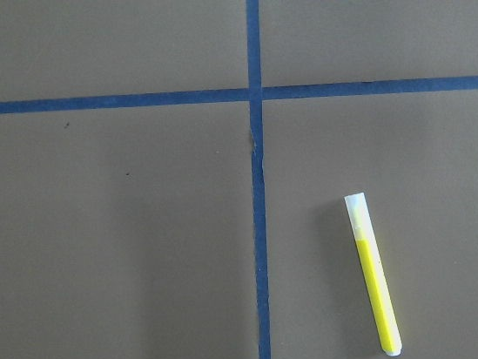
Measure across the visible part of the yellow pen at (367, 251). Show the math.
True size ~ 13.5 cm
Edges: (353, 194), (394, 355)
Apparent size = sqrt((394 - 353)**2 + (355 - 194)**2) = 166 px
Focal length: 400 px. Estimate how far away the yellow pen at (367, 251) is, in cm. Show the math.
Depth = focal length * true size / apparent size = 400 * 13.5 / 166 = 32.5 cm
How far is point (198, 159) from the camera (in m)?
0.330
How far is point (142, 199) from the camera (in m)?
0.336
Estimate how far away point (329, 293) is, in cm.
33.1
